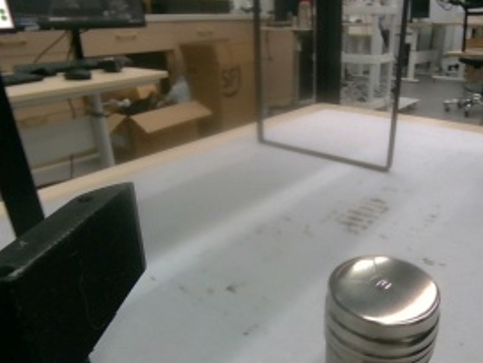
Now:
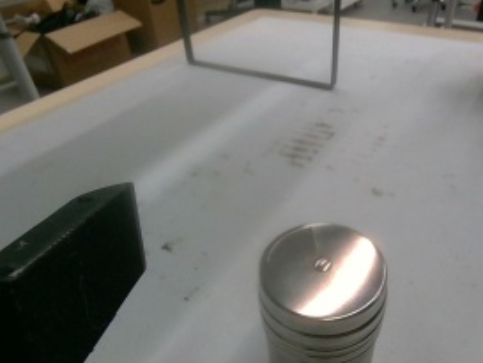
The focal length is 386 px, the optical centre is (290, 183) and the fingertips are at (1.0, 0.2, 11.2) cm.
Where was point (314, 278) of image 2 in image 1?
[375, 292]
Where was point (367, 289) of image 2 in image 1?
[421, 305]
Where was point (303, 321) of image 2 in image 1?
[364, 323]
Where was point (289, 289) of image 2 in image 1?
[354, 298]
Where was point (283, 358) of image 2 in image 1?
out of view
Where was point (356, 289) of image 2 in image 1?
[412, 304]
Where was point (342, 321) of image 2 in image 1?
[399, 328]
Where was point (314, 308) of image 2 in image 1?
[374, 314]
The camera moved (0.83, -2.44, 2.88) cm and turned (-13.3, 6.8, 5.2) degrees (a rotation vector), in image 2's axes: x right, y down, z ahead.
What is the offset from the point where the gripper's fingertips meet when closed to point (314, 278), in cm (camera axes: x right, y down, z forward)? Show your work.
Same point in image 1: (375, 292)
Lens distortion: small
Without the rotation = (375, 292) rotated by (13.3, -6.8, -5.2) degrees = (331, 193)
Shift in y = 193 - 278 = -85 px
Pixels from centre = 193 - 183 = 10 px
Depth = (focal length * move down - pixels from centre * move ahead) / shift = (386 * (-2.44) - 10 * 2.88) / (-85) = (-941.84 - 28.8) / (-85) = -970.64 / (-85) = 11.4 cm
Right of the camera = (x - centre x) * depth / focal length = (314 - 290) * 11.4 / 386 = 0.7 cm
Down from the camera = (y - centre y) * depth / focal length = (278 - 183) * 11.4 / 386 = 2.8 cm
From the fingertips = (right, down, depth) - fingertips = (0.7, 2.8, 11.4) - (1.0, 0.2, 11.2) = (-0.3, 2.6, 0.2) cm
Between the fingers? no
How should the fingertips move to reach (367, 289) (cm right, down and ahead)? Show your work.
Same point in image 1: (421, 305)
Lens distortion: small
Without the rotation = (421, 305) rotated by (13.3, -6.8, -5.2) degrees = (373, 200)
Shift in y = 200 - 289 = -89 px
Pixels from centre = 200 - 183 = 17 px
Depth = (focal length * move down - pixels from centre * move ahead) / shift = (386 * (-2.44) - 17 * 2.88) / (-89) = (-941.84 - 48.96) / (-89) = -990.8 / (-89) = 11.1 cm
Right of the camera = (x - centre x) * depth / focal length = (367 - 290) * 11.1 / 386 = 2.2 cm
Down from the camera = (y - centre y) * depth / focal length = (289 - 183) * 11.1 / 386 = 3.0 cm
From the fingertips = (right, down, depth) - fingertips = (2.2, 3.0, 11.1) - (1.0, 0.2, 11.2) = (1.2, 2.8, -0.1) cm
Between the fingers? no
